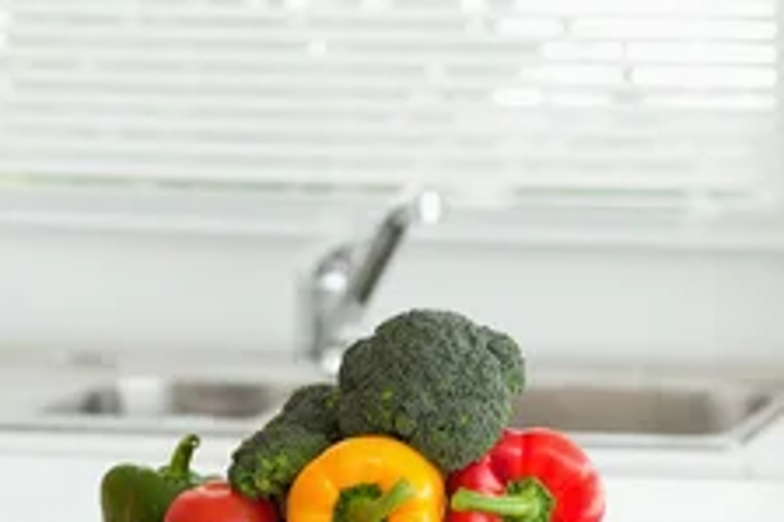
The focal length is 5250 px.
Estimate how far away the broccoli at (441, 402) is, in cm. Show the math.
Edges: (344, 354), (510, 416)
Real size ~ 9.1 cm
Size in pixels = sqrt((510 - 344)**2 + (416 - 354)**2) = 177 px
Distance from the camera = focal length * real size / size in pixels = 5250 * 9.1 / 177 = 269.9 cm
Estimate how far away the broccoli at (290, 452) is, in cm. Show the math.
Edges: (336, 386), (240, 494)
Real size ~ 7.4 cm
Size in pixels = sqrt((336 - 240)**2 + (494 - 386)**2) = 144 px
Distance from the camera = focal length * real size / size in pixels = 5250 * 7.4 / 144 = 269.8 cm
